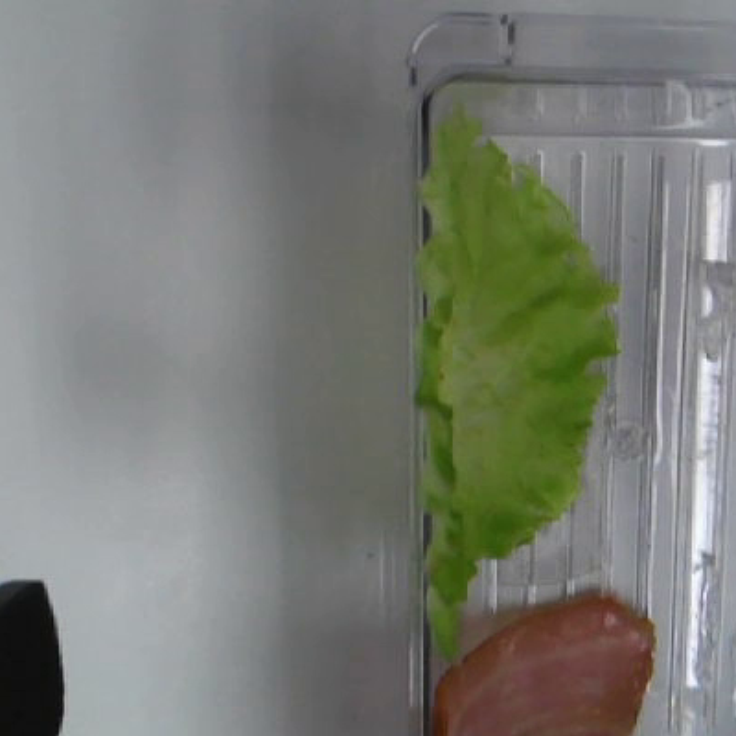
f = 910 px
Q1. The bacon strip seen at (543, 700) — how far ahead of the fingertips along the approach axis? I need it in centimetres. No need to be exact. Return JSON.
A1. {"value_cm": 10}

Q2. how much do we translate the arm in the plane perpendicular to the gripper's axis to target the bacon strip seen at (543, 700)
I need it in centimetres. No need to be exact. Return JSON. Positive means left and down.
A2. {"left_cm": -4, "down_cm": 9}

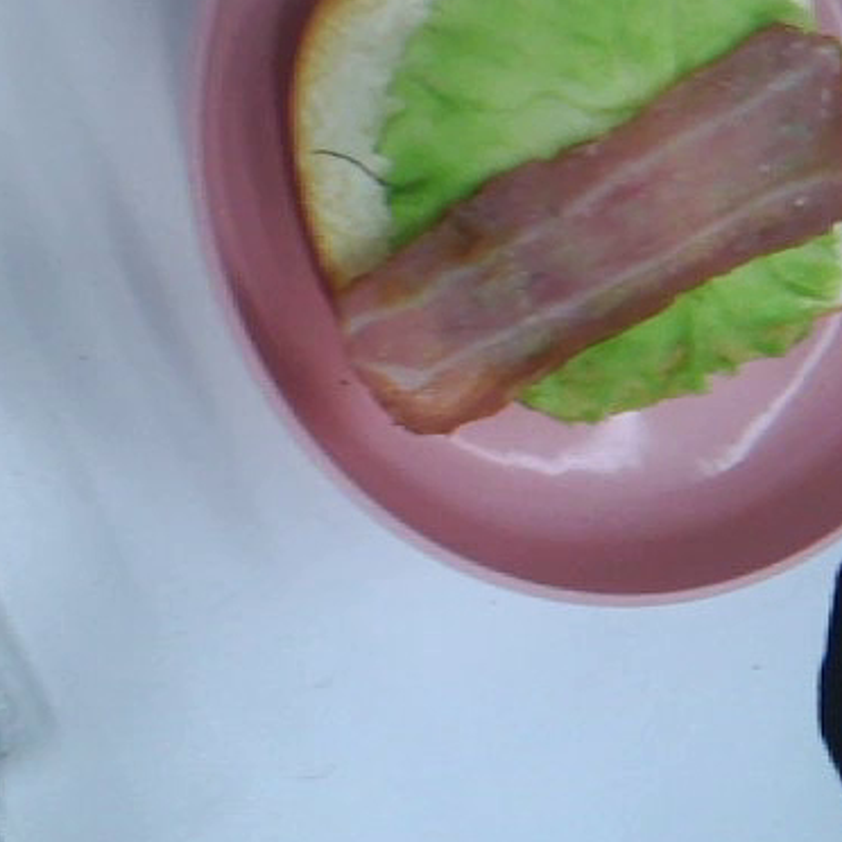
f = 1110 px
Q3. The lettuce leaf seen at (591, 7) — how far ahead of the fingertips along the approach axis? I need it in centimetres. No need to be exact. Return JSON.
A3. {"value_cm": 16}

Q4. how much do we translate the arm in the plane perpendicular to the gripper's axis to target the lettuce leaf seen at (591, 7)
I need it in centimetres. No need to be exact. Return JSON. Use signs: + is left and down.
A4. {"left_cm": -5, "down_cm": -5}

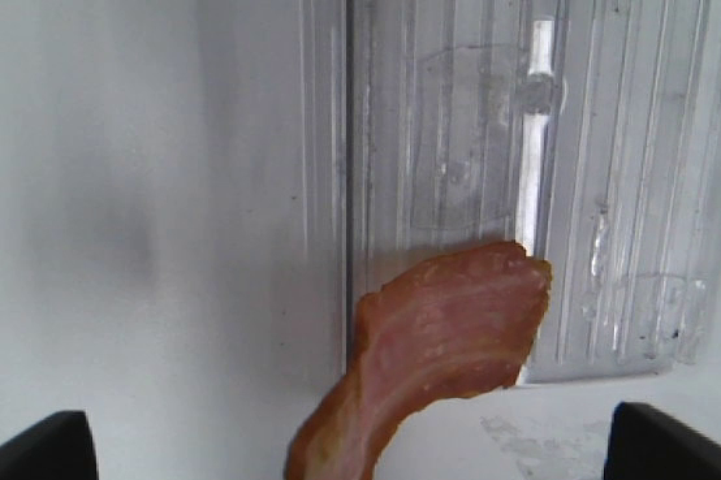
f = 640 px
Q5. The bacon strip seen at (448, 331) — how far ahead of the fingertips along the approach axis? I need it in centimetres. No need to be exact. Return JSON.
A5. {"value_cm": 7}

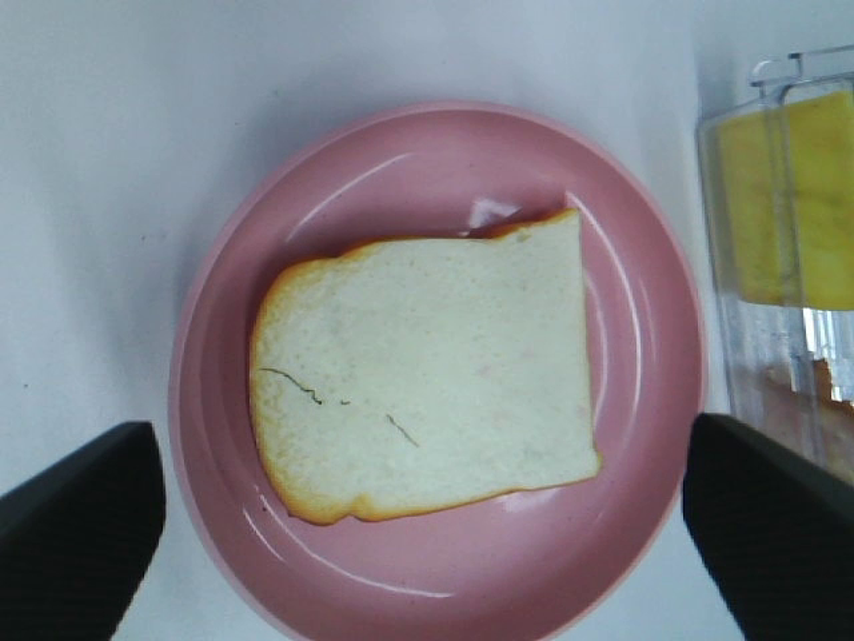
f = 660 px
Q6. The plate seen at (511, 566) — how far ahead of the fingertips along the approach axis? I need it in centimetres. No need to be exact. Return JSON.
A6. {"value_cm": 11}

